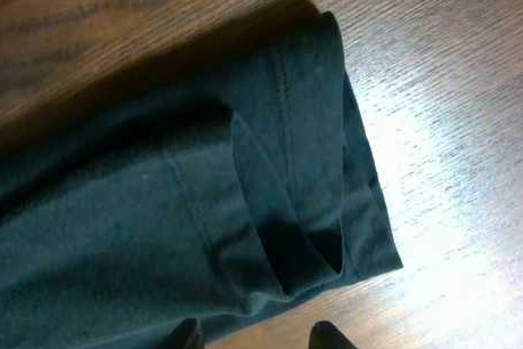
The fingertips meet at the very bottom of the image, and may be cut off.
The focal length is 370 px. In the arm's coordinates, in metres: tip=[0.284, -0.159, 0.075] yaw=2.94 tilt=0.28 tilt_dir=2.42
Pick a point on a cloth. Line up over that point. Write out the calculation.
Cloth: pixel (194, 210)
Where the gripper would land: (214, 195)
Error right in the picture ≈ -0.009 m
Error up in the picture ≈ -0.007 m
Picture right, in the arm's axes = (cos(yaw), sin(yaw)) = (cos(2.94), sin(2.94)) = (-0.980, 0.200)
Picture up, in the arm's axes = (-sin(yaw), cos(yaw)) = (-0.200, -0.980)
Move = error right * picture right + error up * picture up = -0.009 * (-0.980, 0.200) + (-0.007) * (-0.200, -0.980) = (0.010, 0.005) m
Goal = tip + move = (0.284, -0.159) + (0.010, 0.005) = (0.294, -0.154) m
Distance to move = sqrt(0.010^2 + 0.005^2) = 0.011 m
Lined up already (within 0.02 m)? 0.011 < 0.02, so yes
